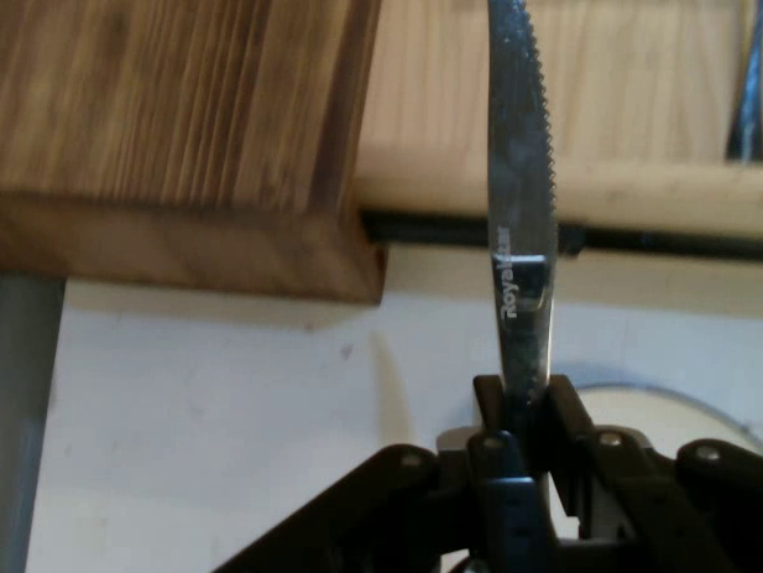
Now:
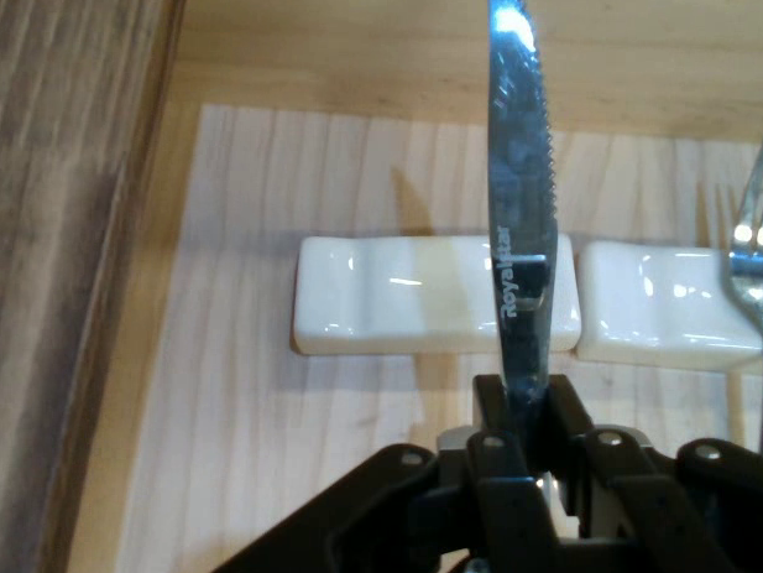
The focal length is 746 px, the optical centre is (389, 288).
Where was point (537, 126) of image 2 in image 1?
moved
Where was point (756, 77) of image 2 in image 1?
out of view
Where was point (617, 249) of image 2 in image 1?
out of view
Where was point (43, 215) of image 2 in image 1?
out of view
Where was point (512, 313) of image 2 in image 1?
moved
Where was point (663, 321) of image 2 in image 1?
out of view
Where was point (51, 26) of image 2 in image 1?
out of view
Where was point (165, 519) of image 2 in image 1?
[387, 82]
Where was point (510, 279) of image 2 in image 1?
moved
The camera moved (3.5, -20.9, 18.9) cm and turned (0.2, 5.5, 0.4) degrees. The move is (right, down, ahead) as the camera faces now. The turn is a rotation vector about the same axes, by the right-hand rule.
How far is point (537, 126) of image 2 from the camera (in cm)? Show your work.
In image 1: it moved, so can't triangulate
Estimated depth ≈ 15.4 cm
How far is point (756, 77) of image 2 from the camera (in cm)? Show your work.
In image 1: out of view, so can't triangulate
Estimated depth ≈ 27.9 cm
